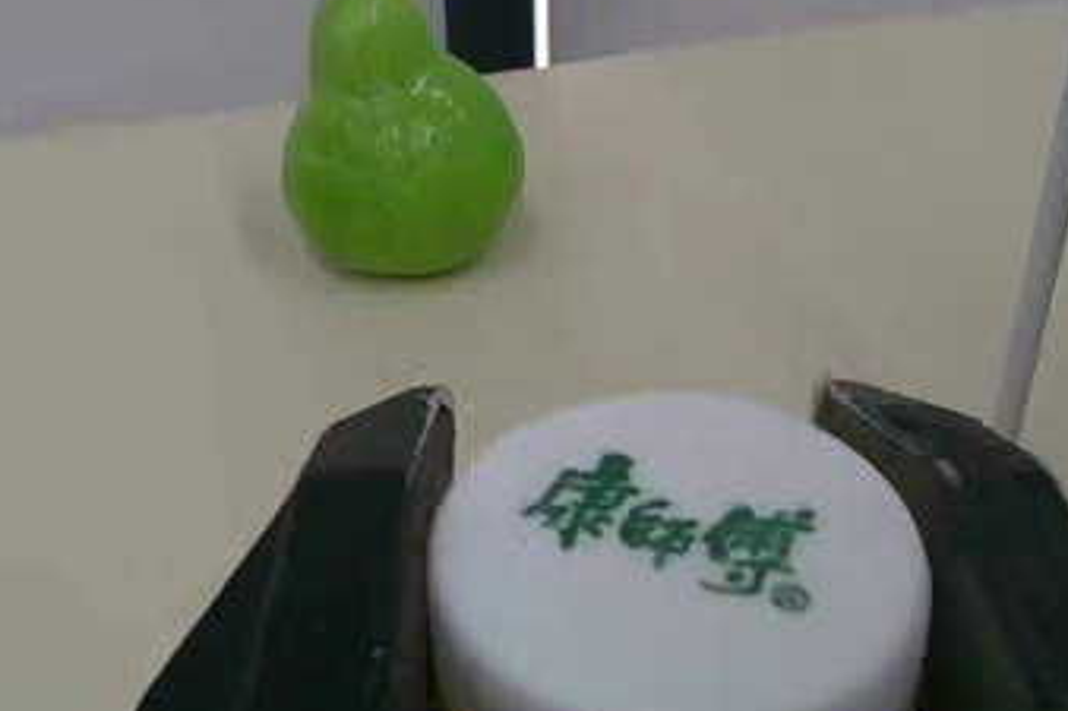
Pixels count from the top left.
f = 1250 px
Q: Does the width of the green pear exceed 1 inch? Reply YES or NO.
A: YES.
Q: When you look at this photo, can you tell me which of the two, the green pear or the white cap, is positioned farther away from the camera that took it?
A: green pear
